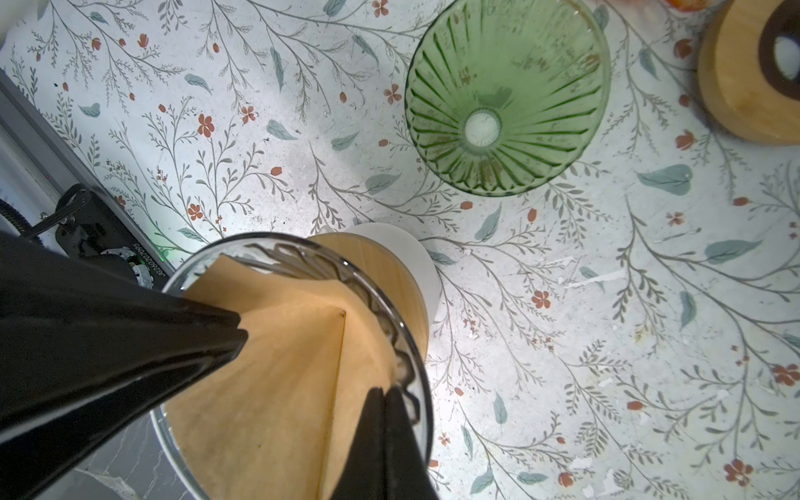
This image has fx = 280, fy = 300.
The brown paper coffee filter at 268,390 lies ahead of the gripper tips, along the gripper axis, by 2.3 cm.
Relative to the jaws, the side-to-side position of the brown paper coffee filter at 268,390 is 5.1 cm to the left.
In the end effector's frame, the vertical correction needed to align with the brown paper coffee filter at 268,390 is 2.3 cm down.
